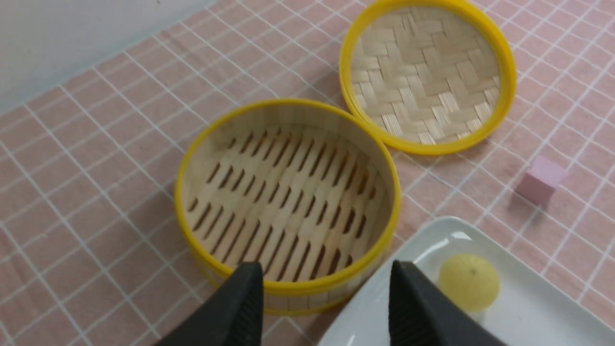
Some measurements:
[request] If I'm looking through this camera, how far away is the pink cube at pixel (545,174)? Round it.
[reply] 0.49 m.
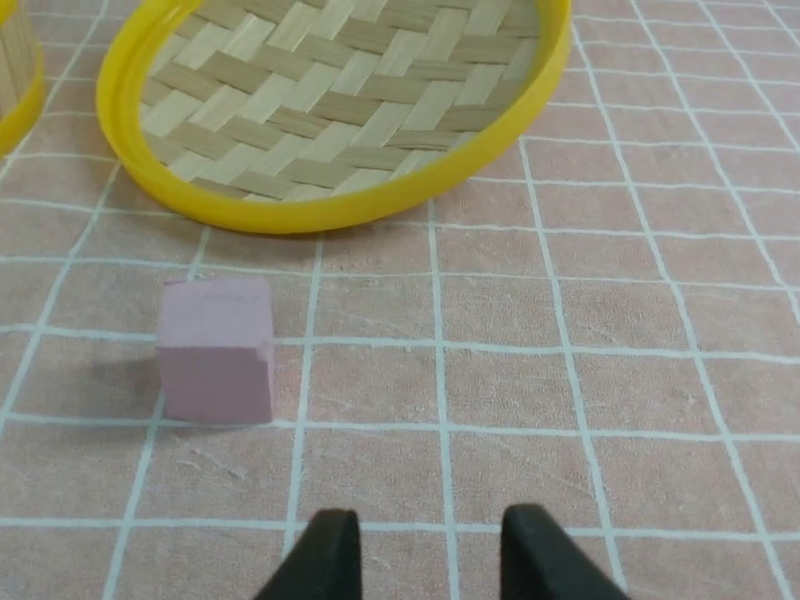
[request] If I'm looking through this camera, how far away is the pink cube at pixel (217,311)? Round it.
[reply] 0.27 m.
